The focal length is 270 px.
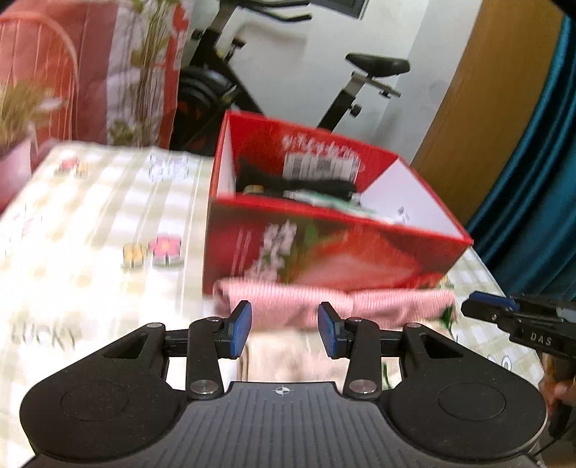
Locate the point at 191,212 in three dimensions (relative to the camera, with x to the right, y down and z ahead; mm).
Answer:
(-132, -45, 368)

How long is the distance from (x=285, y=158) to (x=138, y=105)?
1.896 ft

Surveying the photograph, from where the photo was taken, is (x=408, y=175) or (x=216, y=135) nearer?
(x=408, y=175)

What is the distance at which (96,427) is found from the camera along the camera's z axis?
0.04 meters

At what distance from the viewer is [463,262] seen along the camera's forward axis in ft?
1.59

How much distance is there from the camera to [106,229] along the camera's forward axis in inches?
11.66

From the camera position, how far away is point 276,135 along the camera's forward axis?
387mm

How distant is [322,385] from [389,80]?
139.1 centimetres

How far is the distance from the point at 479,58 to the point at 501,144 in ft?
0.96

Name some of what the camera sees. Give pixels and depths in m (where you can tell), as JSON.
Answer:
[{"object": "red box", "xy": [324, 252], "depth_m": 0.250}, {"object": "teal curtain", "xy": [540, 180]}, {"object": "paler cream fabric", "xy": [284, 356], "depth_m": 0.225}, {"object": "checked tablecloth", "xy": [90, 234], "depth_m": 0.282}, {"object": "pink ribbed cloth", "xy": [360, 306], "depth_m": 0.279}, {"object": "wooden door", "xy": [486, 108], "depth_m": 0.558}]

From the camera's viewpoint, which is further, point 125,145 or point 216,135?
point 216,135

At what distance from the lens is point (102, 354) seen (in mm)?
66

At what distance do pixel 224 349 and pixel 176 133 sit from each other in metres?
1.17

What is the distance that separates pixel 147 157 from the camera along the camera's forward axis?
444 mm

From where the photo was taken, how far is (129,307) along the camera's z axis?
0.780 feet

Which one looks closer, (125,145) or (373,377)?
(373,377)

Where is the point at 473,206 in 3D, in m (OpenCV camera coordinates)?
(0.667, -0.133, 0.774)

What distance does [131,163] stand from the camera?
41.8 centimetres
